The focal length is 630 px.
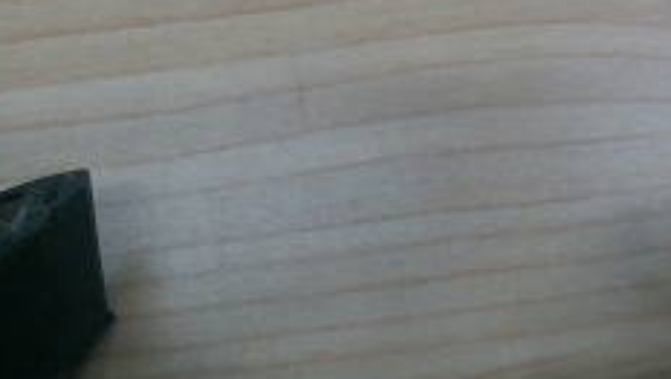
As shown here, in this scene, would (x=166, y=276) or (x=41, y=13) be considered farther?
(x=41, y=13)

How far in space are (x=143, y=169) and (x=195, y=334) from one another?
0.098ft

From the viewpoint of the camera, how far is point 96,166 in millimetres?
107

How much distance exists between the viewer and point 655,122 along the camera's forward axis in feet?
0.358

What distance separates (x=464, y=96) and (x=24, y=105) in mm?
78

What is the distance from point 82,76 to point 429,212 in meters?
0.067

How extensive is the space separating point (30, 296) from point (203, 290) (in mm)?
31

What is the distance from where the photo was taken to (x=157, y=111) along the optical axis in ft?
0.365

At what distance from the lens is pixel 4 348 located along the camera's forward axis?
0.222 feet

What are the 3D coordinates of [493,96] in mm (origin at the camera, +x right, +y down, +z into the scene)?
(28, -17, 112)

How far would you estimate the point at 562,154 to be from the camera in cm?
10.7

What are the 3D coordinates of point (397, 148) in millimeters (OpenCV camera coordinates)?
(11, -7, 108)

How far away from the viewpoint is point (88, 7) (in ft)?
0.395

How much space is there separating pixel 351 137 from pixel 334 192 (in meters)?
0.011

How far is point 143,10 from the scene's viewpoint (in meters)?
0.120

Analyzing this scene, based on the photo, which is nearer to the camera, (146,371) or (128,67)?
(146,371)

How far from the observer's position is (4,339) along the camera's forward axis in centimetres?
6.8

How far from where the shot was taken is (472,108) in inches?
4.37

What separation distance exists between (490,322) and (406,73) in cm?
4.6

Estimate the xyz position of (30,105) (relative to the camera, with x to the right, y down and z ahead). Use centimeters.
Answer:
(-5.4, -1.5, 11.2)
